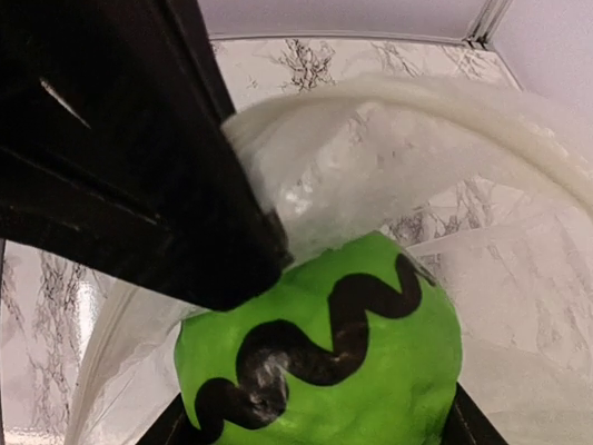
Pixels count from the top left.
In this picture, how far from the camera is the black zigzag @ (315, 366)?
6.7 cm
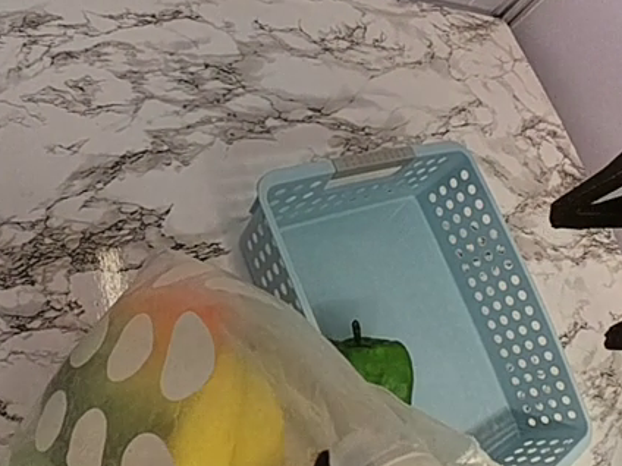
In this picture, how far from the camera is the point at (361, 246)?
43.5 cm
